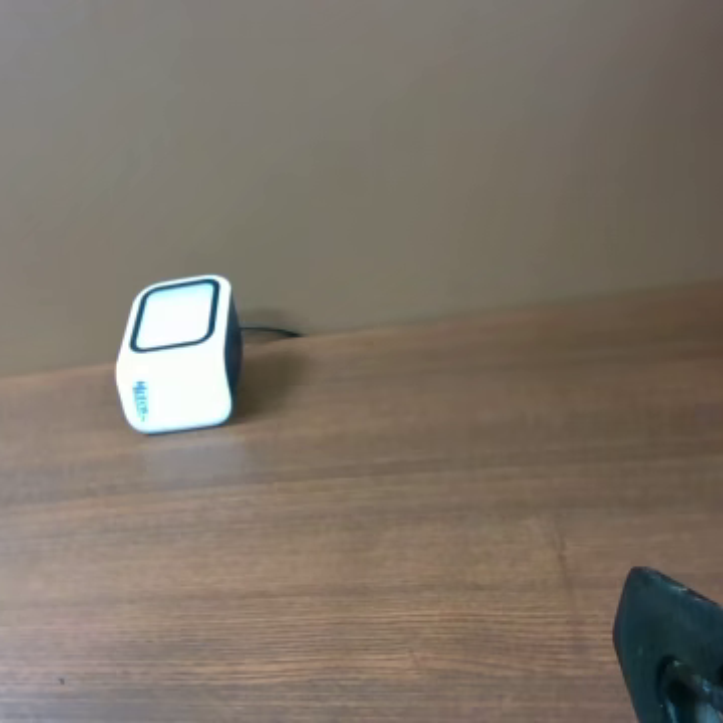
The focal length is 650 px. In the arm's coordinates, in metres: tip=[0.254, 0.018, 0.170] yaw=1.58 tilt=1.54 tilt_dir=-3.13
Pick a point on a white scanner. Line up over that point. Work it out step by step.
White scanner: pixel (177, 356)
Where the gripper would land: below the image
Error right in the image ≈ -0.124 m
Error up in the image ≈ 0.380 m
Image right, in the arm's axes = (cos(yaw), sin(yaw)) = (cos(1.58), sin(1.58)) = (-0.009, 1.000)
Image up, in the arm's axes = (-sin(yaw), cos(yaw)) = (-1.000, -0.009)
Move = error right × image right + error up × image up = -0.124 × (-0.009, 1.000) + 0.380 × (-1.000, -0.009) = (-0.379, -0.127) m
New position = tip + move = (0.254, 0.018) + (-0.379, -0.127) = (-0.125, -0.109) m
Distance to move = √((-0.379)² + (-0.127)²) = 0.400 m
Already lined up (within 0.02 m)? 0.400 ≥ 0.02, so no
